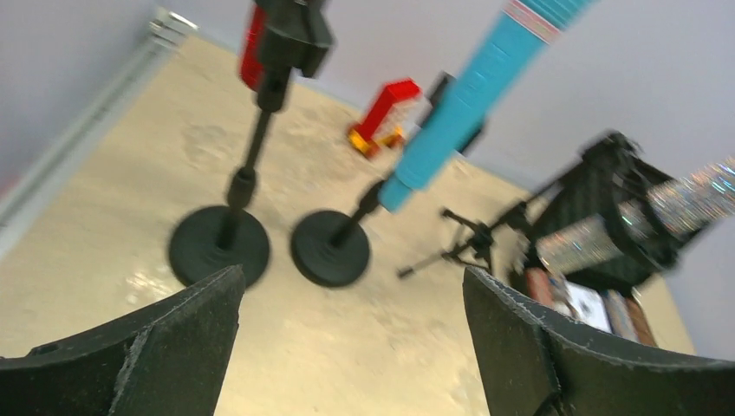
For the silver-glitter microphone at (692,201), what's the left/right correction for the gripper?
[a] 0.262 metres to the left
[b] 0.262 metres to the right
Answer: [b] 0.262 metres to the right
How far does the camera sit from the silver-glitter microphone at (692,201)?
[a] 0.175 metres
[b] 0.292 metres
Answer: [b] 0.292 metres
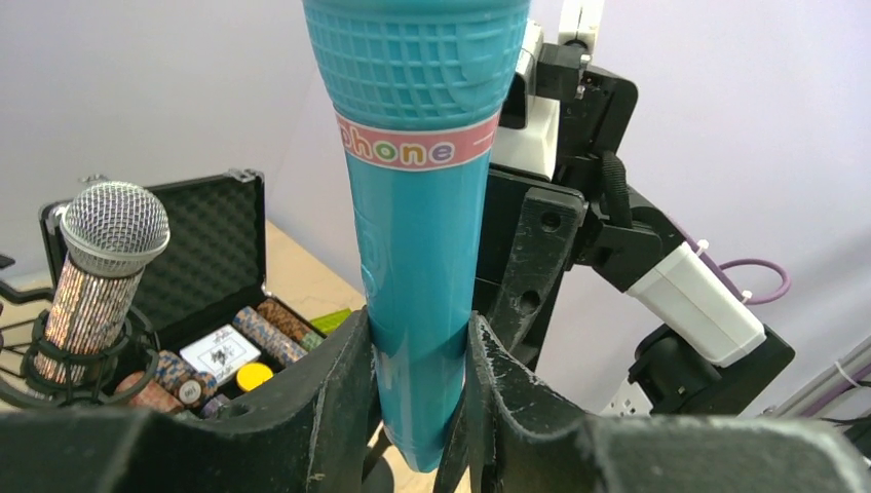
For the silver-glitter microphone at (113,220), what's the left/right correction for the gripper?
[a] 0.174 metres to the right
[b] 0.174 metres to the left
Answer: [b] 0.174 metres to the left
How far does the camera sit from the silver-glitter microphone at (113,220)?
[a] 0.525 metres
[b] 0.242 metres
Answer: [b] 0.242 metres
